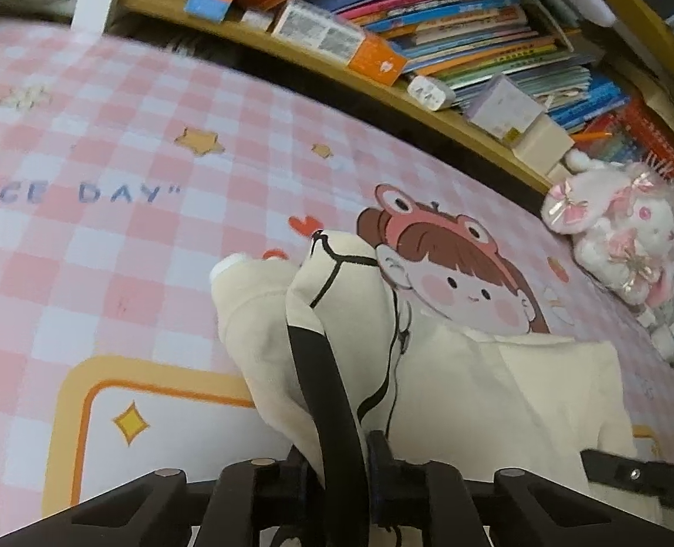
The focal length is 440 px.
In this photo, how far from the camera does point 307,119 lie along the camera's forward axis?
15.34 inches

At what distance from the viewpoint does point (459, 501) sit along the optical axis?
75mm

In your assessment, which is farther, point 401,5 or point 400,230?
point 401,5

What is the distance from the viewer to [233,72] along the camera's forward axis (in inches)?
15.46

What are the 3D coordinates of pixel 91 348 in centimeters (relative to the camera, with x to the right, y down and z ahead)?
(-10.1, 2.8, 15.7)

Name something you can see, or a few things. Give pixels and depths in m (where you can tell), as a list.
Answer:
- cream garment (490,396)
- plush toy (619,226): 0.482 m
- pink checked bed sheet (50,126): 0.230 m

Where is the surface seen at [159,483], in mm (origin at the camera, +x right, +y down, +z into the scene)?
(-39, 44, 81)

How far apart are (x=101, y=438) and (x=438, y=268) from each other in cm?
25.8

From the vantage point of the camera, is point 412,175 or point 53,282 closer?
point 53,282

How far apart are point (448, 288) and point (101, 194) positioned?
238 millimetres

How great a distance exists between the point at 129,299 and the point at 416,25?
0.455 metres

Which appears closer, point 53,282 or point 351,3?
point 53,282

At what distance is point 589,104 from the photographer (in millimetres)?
531

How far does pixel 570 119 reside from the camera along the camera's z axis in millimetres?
543

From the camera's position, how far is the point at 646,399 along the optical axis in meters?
0.396

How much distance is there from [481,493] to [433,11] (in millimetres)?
510

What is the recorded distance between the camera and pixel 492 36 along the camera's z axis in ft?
1.539

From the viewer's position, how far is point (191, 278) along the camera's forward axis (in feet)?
0.680
